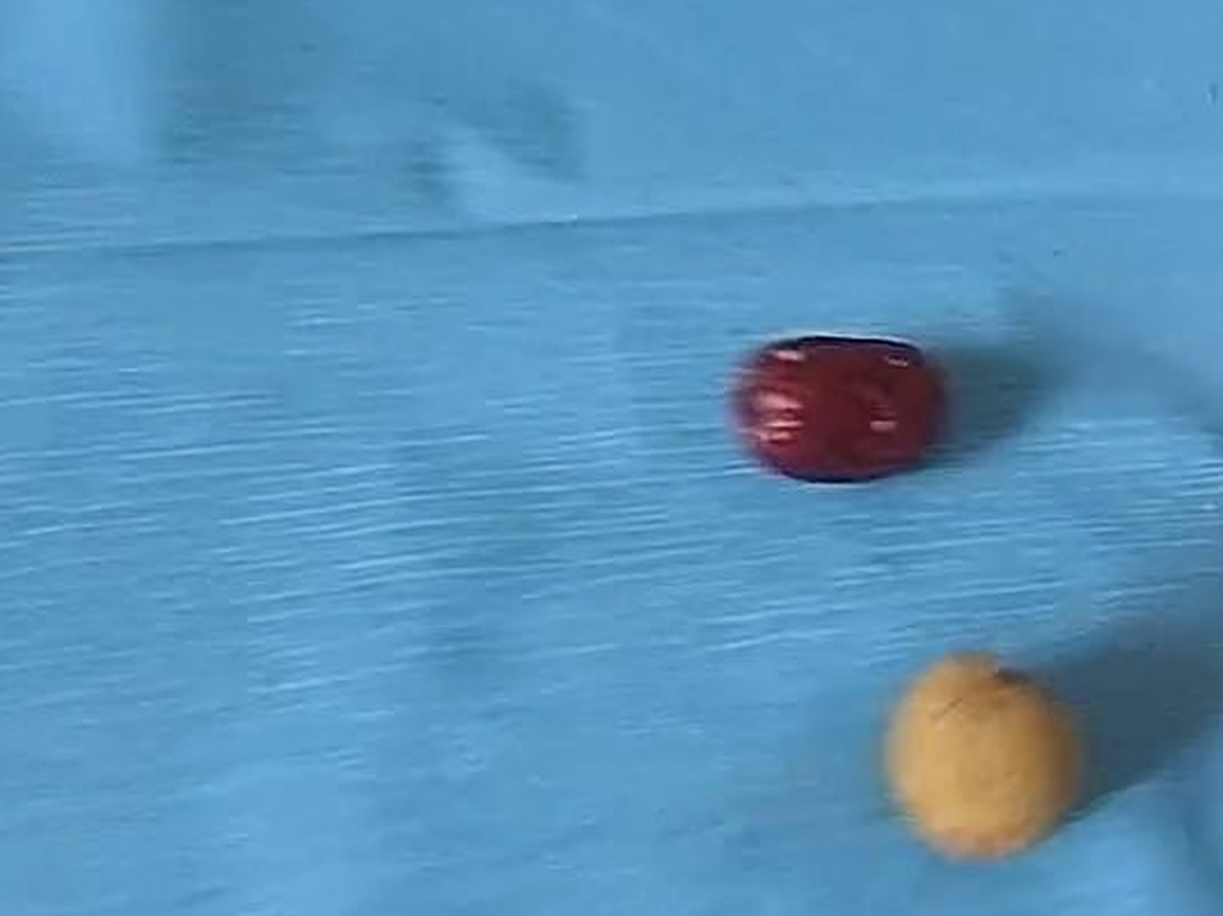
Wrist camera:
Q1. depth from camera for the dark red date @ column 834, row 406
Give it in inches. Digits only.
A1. 9.7

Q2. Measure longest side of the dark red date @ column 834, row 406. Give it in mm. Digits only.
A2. 33

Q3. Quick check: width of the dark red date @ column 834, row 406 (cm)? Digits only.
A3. 2.2

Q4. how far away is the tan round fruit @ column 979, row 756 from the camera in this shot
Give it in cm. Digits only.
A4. 21.5

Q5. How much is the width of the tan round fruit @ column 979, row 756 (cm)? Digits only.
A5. 2.7

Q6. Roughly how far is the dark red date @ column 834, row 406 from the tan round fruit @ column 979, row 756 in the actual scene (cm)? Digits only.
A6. 5.9

